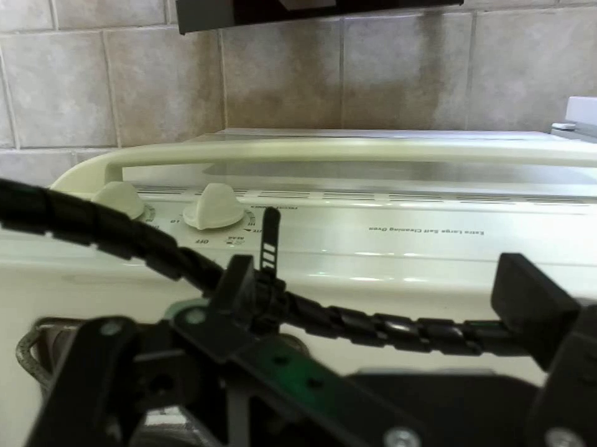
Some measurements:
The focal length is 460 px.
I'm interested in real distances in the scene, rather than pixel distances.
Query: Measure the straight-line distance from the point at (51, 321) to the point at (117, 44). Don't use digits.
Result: seventy-five centimetres
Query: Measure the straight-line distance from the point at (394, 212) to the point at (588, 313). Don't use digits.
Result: thirty-one centimetres
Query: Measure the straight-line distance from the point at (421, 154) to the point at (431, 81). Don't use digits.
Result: fifty-one centimetres
